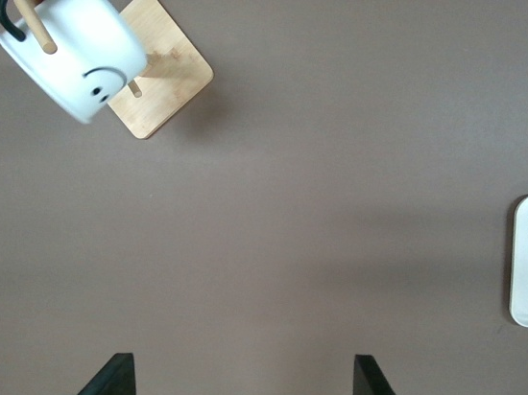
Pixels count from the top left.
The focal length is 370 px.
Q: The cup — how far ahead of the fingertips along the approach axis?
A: 15.9 centimetres
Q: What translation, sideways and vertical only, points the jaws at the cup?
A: Left by 13.0 centimetres; up by 19.6 centimetres
